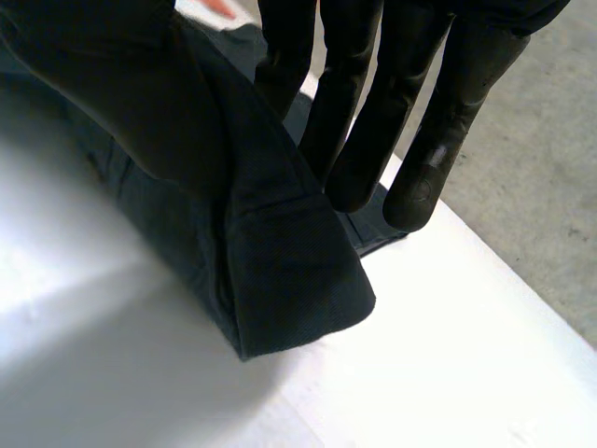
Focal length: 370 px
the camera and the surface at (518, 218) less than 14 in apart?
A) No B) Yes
A)
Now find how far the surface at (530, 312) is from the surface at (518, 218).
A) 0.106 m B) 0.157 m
B)
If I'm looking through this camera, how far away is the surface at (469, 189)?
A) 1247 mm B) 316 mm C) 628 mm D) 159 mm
C)
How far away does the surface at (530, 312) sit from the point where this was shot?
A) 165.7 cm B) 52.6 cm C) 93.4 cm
B)
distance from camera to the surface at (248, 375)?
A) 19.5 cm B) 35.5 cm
A)
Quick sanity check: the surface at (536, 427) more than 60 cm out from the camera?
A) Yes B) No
B)
